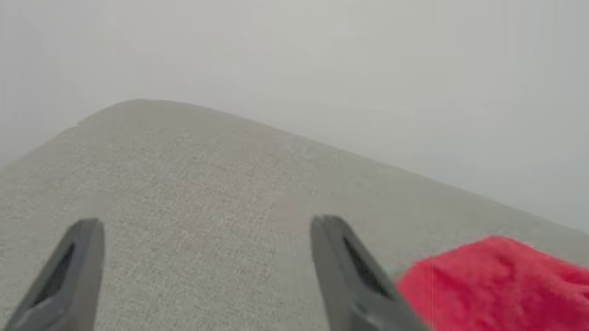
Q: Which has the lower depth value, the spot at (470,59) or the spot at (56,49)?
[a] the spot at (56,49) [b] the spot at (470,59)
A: b
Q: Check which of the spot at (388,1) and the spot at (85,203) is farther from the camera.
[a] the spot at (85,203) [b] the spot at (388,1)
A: b
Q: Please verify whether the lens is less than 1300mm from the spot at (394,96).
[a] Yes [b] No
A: a
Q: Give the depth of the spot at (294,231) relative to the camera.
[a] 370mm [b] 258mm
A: a
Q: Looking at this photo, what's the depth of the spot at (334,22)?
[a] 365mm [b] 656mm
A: b
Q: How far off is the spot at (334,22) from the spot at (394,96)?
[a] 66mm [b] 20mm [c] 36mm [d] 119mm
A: d
